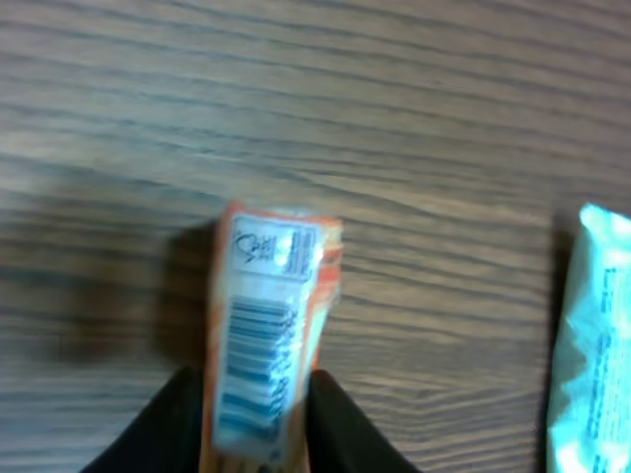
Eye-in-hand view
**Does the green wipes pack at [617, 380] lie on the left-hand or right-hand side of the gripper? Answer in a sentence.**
Measured against the claw, the green wipes pack at [617, 380] lies right.

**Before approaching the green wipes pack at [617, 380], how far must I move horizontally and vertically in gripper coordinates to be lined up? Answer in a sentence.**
The alignment correction needed for the green wipes pack at [617, 380] in the gripper frame is 5.4 in to the right and 1.8 in down.

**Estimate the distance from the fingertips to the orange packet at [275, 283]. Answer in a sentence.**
From the fingertips, the distance to the orange packet at [275, 283] comes to 1.2 in.

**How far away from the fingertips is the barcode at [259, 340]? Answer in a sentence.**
The gap between the jaw tips and the barcode at [259, 340] is about 0.9 in.

